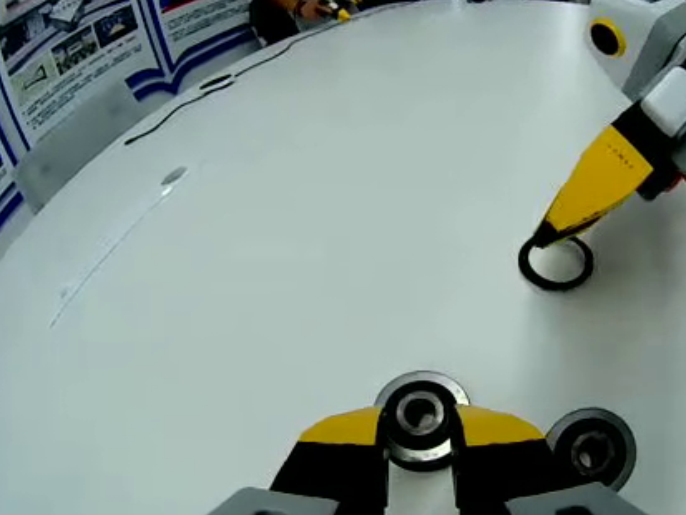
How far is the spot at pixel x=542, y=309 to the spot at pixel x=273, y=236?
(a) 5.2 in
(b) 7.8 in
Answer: (b) 7.8 in
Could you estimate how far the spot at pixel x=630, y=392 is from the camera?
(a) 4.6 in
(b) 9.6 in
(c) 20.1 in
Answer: (a) 4.6 in
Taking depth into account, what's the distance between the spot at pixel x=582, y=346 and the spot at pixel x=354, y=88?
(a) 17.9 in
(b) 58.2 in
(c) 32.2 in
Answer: (a) 17.9 in
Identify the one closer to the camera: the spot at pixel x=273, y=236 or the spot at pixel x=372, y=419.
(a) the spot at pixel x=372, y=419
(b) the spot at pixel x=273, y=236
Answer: (a) the spot at pixel x=372, y=419
